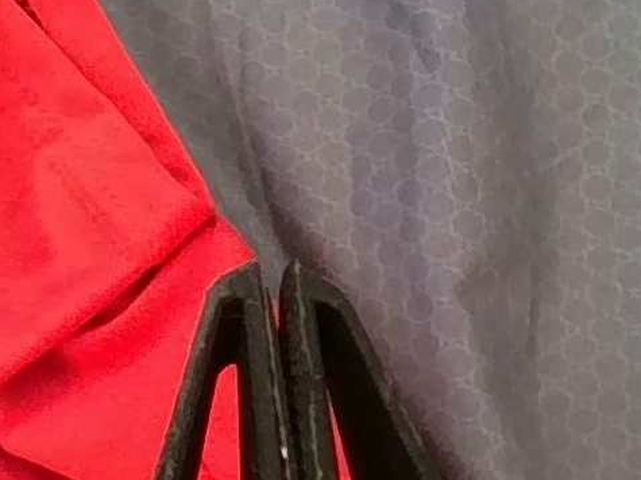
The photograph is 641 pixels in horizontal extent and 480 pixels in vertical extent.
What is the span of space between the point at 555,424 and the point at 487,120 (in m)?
0.073

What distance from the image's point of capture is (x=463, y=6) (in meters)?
0.223

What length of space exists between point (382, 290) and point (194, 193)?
0.051 metres

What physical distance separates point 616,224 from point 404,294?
0.051 m

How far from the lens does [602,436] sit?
0.675 feet

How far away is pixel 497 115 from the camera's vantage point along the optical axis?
0.718ft

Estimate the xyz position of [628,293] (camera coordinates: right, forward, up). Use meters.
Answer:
(0.070, 0.211, -0.013)

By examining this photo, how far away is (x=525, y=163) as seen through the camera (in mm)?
217

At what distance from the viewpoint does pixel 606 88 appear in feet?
0.719

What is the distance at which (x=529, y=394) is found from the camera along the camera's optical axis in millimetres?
208

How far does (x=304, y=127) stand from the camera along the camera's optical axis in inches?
8.70

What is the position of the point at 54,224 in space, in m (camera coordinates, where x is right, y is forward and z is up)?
(-0.061, 0.195, 0.004)

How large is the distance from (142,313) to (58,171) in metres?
0.038

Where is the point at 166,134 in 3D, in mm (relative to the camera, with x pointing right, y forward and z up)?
(-36, 202, 24)

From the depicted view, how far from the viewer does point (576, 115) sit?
0.716 feet

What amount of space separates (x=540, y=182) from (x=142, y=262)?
9.6cm

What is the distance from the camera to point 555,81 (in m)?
0.220
